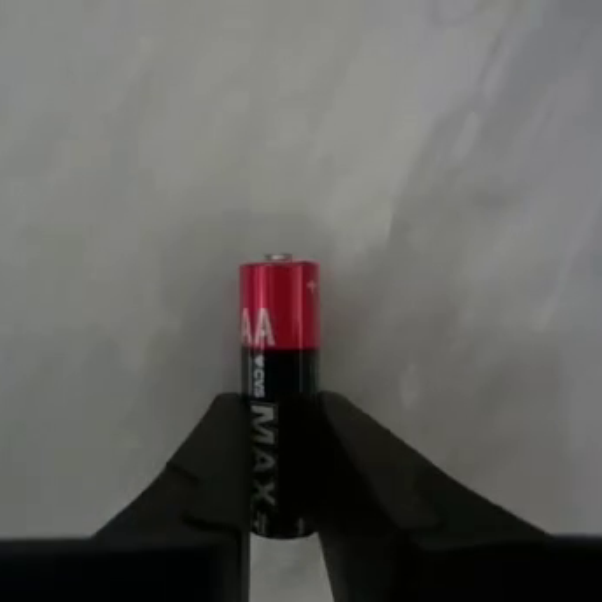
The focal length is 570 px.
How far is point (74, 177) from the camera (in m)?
0.113
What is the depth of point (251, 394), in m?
0.098
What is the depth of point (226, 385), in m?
0.115
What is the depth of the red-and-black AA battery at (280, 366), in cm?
9.6
